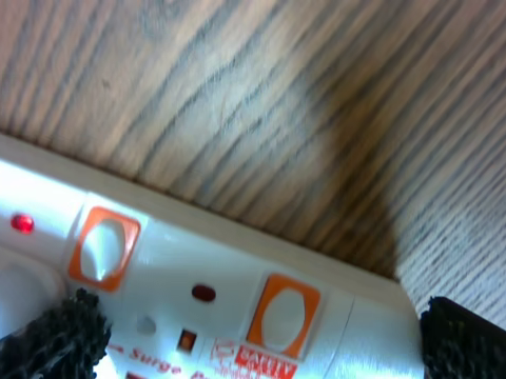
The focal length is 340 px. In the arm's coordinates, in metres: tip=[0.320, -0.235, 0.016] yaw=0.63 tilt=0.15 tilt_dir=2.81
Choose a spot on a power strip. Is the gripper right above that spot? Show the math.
Power strip: at (231, 304)
Where the gripper would land: (268, 313)
Offset right in the image ≈ -0.010 m
Offset up in the image ≈ 0.003 m
Image right, in the arm's axes = (cos(yaw), sin(yaw)) = (cos(0.63), sin(0.63)) = (0.808, 0.589)
Image up, in the arm's axes = (-sin(yaw), cos(yaw)) = (-0.589, 0.808)
Move = offset right × image right + offset up × image up = -0.010 × (0.808, 0.589) + 0.003 × (-0.589, 0.808) = (-0.010, -0.003) m
Target = tip + move = (0.320, -0.235) + (-0.010, -0.003) = (0.310, -0.238) m
Distance to move = √((-0.010)² + (-0.003)²) = 0.010 m
Lined up (within 0.02 m)? 0.010 < 0.02, so yes
